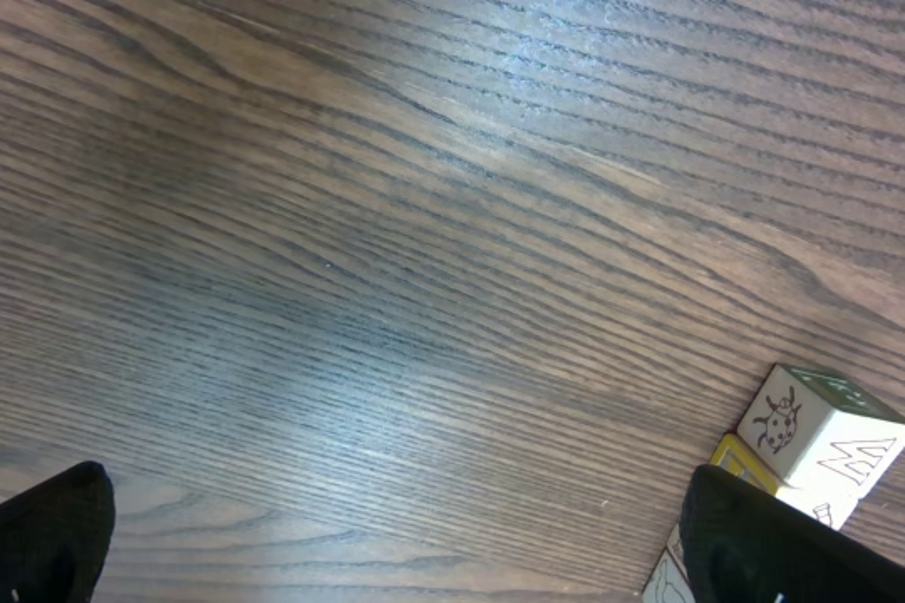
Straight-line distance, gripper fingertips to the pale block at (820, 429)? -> 15.4 centimetres.
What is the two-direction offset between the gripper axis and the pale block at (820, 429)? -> 13.6 centimetres right, then 3.8 centimetres down.
